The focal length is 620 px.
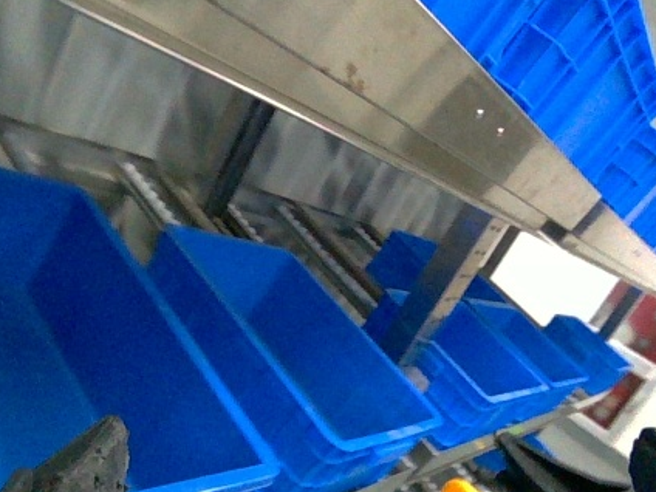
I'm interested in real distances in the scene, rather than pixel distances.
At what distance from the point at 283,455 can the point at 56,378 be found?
0.282 meters

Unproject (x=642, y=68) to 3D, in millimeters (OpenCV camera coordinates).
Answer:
(390, -218, 790)

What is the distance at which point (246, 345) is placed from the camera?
0.769 metres

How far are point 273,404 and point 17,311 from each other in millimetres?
341

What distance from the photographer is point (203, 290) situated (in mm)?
810

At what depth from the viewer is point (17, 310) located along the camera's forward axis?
2.502ft

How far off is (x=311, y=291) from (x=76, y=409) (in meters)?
0.457

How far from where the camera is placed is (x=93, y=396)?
70.8cm

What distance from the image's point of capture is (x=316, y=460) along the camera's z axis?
2.335 ft

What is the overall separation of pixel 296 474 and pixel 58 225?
44.3cm

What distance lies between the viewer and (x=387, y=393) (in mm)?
937

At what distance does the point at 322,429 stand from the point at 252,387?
10.4 centimetres

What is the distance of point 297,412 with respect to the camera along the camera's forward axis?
2.395 feet

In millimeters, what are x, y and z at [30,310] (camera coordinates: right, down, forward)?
(-382, 82, 778)

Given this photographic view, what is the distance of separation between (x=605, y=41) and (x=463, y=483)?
1.777 ft

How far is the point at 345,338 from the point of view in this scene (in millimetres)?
989

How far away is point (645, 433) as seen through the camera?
97 mm

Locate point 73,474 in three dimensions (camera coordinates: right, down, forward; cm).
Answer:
(-3.5, 3.1, 8.0)
